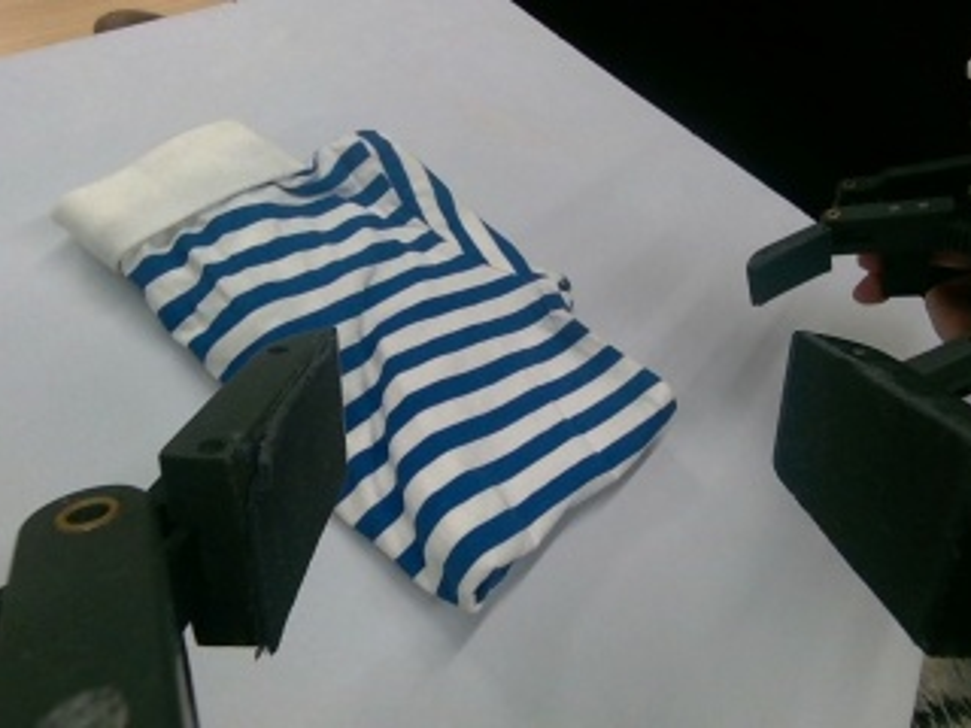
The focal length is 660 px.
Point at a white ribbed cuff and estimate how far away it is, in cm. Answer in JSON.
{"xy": [213, 159], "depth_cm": 26.7}
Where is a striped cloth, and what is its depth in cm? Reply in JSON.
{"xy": [505, 417], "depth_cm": 26.3}
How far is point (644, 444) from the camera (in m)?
0.28
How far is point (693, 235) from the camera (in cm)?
40.8
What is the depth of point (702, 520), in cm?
28.9
